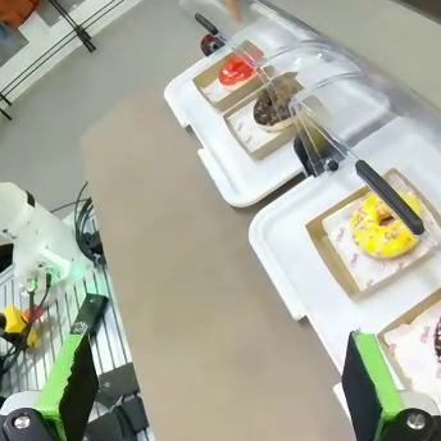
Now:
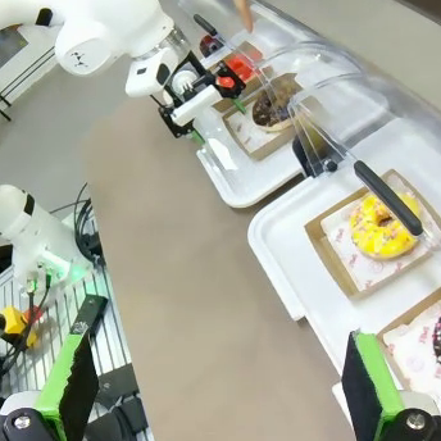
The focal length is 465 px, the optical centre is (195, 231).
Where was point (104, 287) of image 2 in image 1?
[105, 287]
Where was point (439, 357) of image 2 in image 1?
[440, 356]
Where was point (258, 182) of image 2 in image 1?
[259, 181]
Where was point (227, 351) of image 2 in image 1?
[228, 351]
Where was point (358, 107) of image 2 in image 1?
[359, 106]
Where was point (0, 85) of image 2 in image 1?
[1, 84]
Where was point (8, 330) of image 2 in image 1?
[8, 329]
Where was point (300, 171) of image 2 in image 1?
[301, 170]
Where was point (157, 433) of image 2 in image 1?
[157, 433]
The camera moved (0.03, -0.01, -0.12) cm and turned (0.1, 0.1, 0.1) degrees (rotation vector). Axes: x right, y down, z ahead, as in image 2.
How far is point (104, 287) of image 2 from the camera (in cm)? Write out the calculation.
In image 1: (105, 287)
Lens distortion: small
Without the rotation = (105, 287) rotated by (-0.1, -0.1, -0.1) degrees = (104, 288)
Parallax in y = 288 - 287 = 1 px, too small to triangulate
Depth by eye: about 100.2 cm
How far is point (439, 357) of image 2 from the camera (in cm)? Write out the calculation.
In image 1: (440, 356)
Lens distortion: too large to triangulate
Depth by eye: about 41.4 cm
